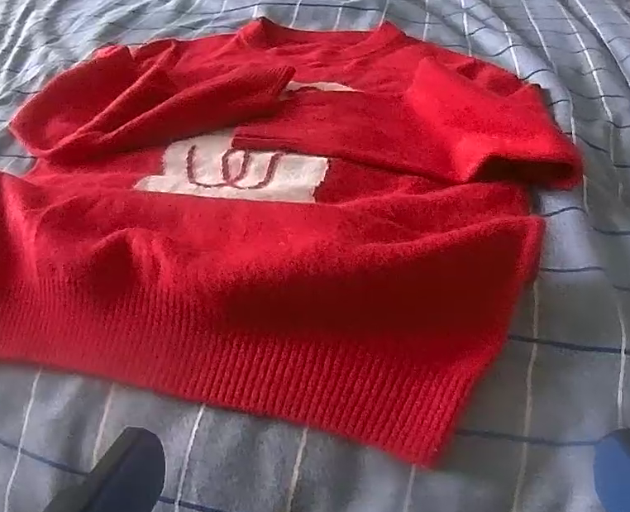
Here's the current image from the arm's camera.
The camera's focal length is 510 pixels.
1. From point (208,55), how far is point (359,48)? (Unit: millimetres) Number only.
132
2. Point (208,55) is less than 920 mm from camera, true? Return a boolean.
True
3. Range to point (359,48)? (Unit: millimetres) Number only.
422
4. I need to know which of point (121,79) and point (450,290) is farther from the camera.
point (121,79)
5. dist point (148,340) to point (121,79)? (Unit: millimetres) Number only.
240
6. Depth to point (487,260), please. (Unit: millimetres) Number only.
224
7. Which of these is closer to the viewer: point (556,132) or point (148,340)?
point (148,340)
